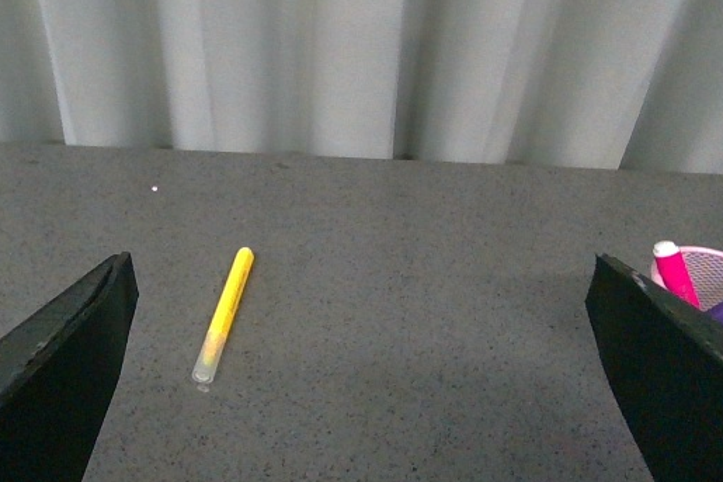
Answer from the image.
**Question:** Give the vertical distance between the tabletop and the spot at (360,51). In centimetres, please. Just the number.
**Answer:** 13.5

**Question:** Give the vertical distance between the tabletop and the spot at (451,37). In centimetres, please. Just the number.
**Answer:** 14.9

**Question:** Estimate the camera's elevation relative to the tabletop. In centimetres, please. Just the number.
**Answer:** 33.6

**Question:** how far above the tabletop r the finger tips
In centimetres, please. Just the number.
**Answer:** 26.7

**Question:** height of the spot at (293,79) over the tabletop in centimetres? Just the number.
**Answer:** 8.6

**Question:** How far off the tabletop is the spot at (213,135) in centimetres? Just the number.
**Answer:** 2.1

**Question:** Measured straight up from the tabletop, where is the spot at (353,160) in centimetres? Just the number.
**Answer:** 0.0

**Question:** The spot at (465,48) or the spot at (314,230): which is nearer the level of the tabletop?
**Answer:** spot at (314,230)

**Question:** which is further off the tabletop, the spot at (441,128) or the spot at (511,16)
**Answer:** spot at (511,16)

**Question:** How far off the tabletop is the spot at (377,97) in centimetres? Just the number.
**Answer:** 8.2

